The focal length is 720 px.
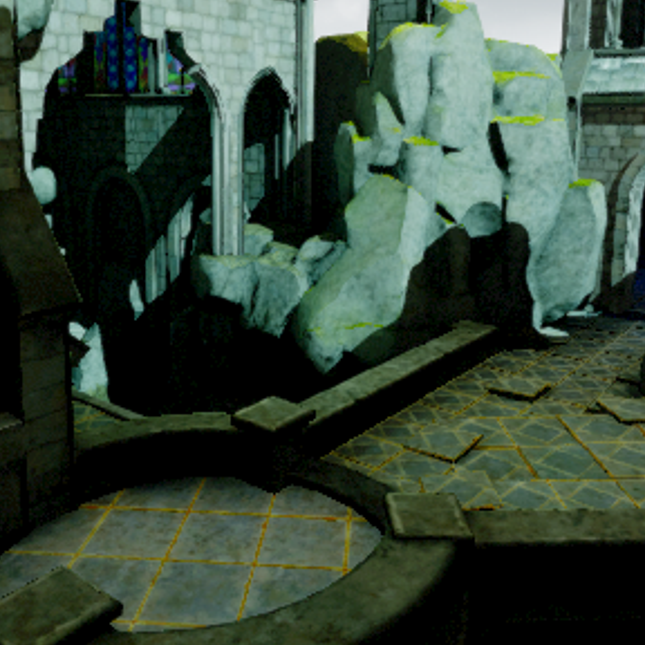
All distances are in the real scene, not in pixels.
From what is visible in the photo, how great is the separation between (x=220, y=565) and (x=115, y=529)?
1.72m

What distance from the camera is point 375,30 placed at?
59.9 ft

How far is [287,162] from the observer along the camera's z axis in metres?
21.0

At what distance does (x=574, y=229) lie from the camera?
18163 mm

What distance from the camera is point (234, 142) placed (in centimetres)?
1886

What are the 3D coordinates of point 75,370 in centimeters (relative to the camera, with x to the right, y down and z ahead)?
(-930, 167, 2752)

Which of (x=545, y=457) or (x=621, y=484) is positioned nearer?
(x=621, y=484)

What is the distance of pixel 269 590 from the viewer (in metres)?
9.00

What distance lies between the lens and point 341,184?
18.1 metres

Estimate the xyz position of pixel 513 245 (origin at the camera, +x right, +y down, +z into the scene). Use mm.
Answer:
(4796, -1995, 17806)

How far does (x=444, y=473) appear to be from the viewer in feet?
38.4

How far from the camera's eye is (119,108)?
25.5m

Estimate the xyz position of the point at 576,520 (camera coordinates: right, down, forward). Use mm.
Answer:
(3086, 2352, 9045)

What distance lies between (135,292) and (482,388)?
52.7 feet

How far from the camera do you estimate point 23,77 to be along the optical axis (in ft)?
45.9

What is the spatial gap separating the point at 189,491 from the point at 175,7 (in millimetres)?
11490

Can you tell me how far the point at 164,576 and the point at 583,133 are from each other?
55.0 ft

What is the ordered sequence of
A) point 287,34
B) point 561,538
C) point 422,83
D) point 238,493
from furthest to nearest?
1. point 287,34
2. point 422,83
3. point 238,493
4. point 561,538

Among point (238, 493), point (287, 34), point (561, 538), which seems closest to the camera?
point (561, 538)

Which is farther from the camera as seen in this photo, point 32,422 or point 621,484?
point 621,484

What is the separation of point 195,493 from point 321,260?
26.4ft

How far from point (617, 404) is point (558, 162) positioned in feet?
21.5
